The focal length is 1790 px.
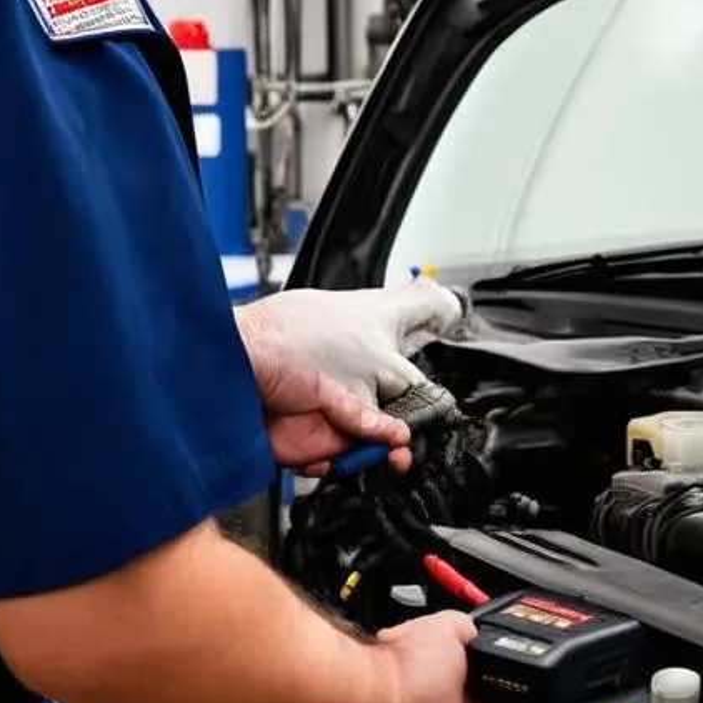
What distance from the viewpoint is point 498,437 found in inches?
91.4

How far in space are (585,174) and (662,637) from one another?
70.4 inches

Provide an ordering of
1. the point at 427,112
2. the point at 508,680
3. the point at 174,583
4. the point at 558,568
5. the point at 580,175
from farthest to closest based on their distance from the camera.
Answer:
1. the point at 580,175
2. the point at 427,112
3. the point at 558,568
4. the point at 508,680
5. the point at 174,583

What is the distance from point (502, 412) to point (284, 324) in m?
0.64

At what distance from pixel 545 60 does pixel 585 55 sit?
11cm

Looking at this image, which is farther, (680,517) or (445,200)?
(445,200)

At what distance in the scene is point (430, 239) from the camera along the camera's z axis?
304 centimetres

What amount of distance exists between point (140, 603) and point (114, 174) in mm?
254

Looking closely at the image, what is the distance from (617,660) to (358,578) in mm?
778

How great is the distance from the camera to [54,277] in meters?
1.01

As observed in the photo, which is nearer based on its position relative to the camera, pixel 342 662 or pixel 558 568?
pixel 342 662

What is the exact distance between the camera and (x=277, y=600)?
114 centimetres

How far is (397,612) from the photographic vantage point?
7.04ft

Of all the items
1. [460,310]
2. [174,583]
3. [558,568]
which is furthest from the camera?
[460,310]

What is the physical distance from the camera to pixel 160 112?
3.60ft

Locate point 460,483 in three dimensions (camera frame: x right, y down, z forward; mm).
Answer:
(136, 163, 2256)

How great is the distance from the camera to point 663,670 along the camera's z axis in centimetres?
147

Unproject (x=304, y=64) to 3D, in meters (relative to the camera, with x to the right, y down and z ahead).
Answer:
(-0.21, -1.29, 7.94)

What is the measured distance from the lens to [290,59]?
297 inches

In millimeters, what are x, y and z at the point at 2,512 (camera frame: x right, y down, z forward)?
(-199, 91, 1026)

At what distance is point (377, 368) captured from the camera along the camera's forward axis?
187 centimetres

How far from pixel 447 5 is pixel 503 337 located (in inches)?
19.6

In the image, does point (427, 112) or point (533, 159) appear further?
point (533, 159)
